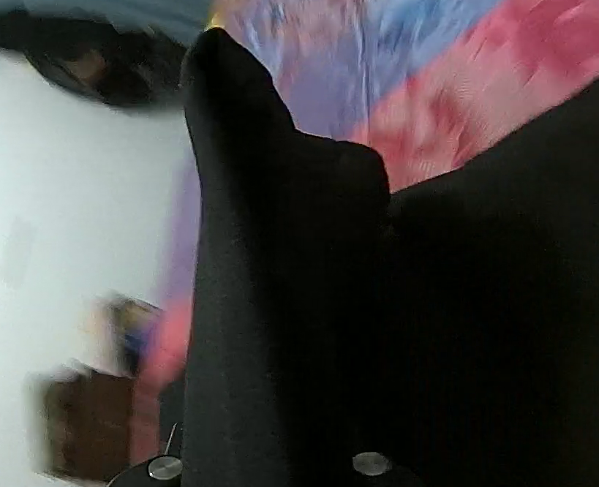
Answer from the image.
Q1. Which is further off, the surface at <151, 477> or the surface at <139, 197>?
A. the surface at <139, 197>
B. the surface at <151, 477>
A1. A. the surface at <139, 197>

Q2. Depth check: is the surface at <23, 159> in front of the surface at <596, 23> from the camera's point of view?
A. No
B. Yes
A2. A. No

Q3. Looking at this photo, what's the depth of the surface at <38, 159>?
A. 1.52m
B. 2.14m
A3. B. 2.14m

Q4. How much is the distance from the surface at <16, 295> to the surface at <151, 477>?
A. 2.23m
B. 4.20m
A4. A. 2.23m

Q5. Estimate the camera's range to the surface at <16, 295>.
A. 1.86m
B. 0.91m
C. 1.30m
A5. A. 1.86m

